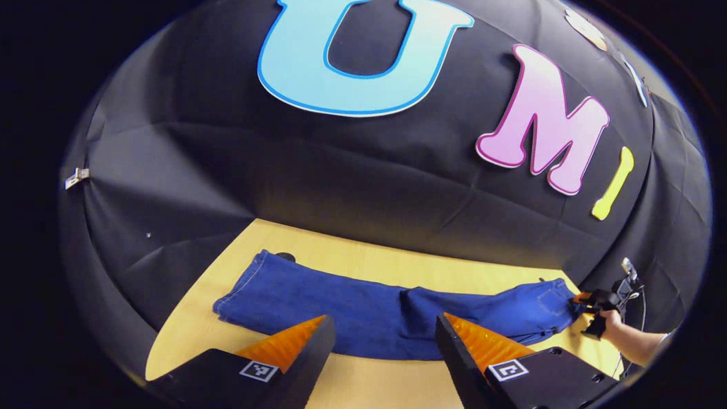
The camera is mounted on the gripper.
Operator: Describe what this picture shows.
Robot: A gripper with orange-lined black jaws faces a pair of blue jeans stretched across a pale yellow table, with a hand holding a black device at the right and colorful letters on a black backdrop behind.
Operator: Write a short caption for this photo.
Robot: Blue denim laid out before a gripper
Operator: Point <429, 66> vs point <395, 348>: is the first one farther from the camera? (yes/no)
Robot: no
Operator: Depth order question: does the jeans at <385, 312> come after the point at <241, 295> going away from the camera? (yes/no)
Robot: yes
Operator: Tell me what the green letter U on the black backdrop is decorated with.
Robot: The letter U is light blue rather than green, and it has only a darker blue edge.
